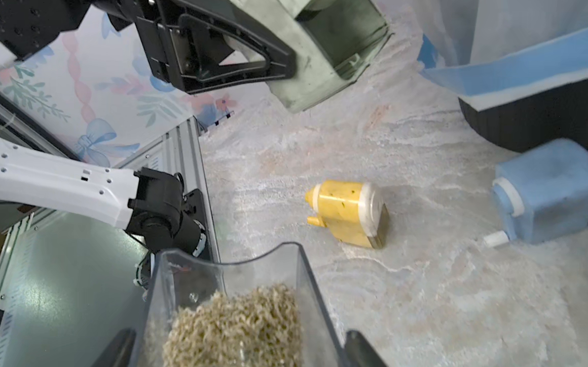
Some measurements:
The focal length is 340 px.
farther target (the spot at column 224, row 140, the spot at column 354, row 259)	The spot at column 224, row 140
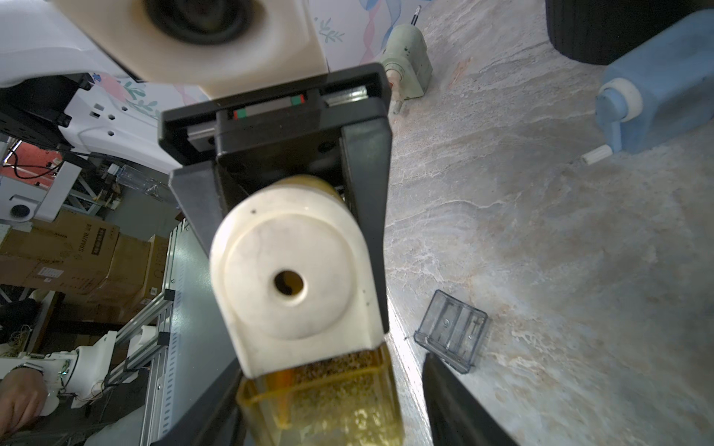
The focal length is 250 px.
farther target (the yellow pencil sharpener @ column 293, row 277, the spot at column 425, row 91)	The spot at column 425, row 91
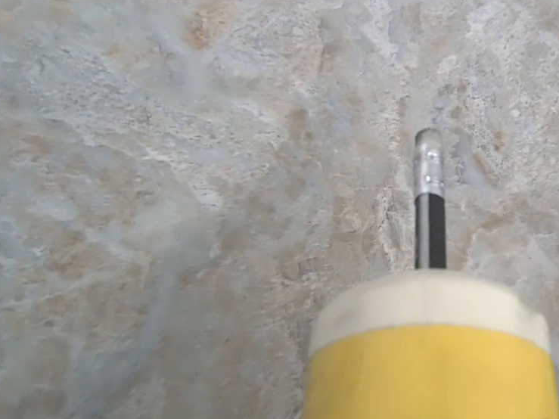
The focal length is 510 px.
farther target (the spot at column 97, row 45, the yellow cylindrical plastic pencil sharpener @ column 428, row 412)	The spot at column 97, row 45
